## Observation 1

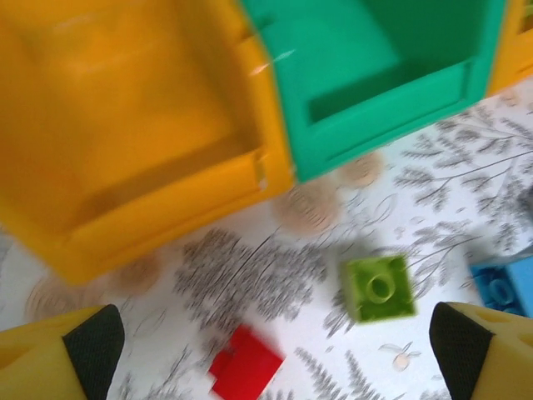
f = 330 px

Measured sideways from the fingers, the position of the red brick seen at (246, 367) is 1.3cm left.
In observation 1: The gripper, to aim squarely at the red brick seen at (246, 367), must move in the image down.
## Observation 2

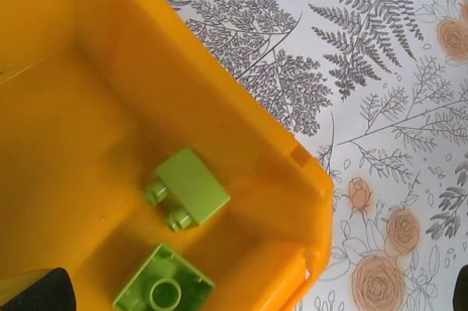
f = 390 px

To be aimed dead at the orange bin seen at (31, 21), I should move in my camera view up.
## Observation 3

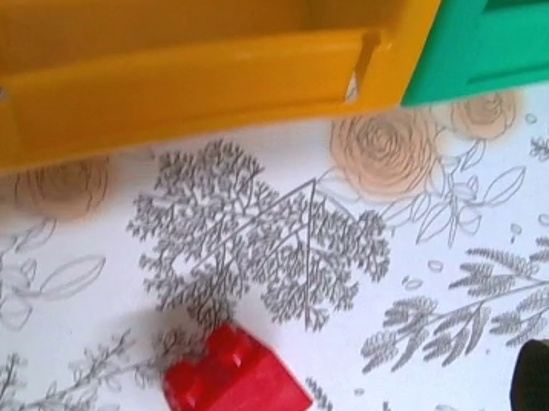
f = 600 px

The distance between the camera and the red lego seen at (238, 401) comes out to 15.6cm.
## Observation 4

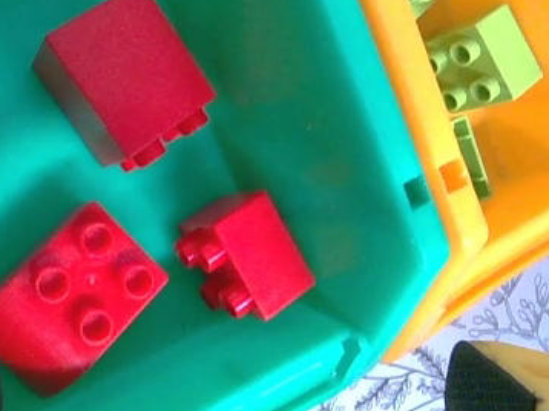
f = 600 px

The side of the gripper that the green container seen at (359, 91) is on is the right.
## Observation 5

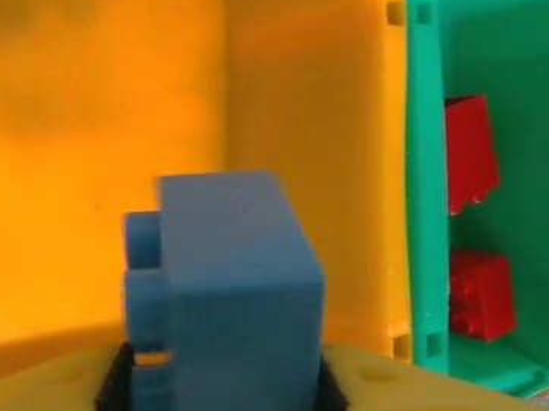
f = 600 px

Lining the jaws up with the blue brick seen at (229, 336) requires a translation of 0.1cm right and 1.8cm up.
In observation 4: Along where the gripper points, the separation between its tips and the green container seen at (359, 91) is 5.6cm.
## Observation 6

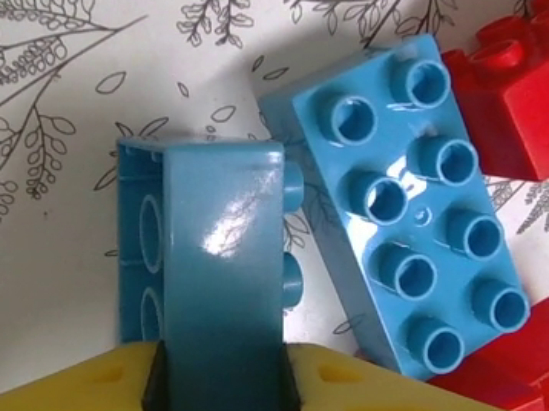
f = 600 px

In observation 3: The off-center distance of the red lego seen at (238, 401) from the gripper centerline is 0.5cm right.
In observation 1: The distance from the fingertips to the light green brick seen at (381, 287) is 9.4cm.
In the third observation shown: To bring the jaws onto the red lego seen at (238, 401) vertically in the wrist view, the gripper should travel 5.5cm down.
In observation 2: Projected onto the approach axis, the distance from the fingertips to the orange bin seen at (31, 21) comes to 9.8cm.
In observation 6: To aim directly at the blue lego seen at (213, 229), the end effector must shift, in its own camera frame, up.
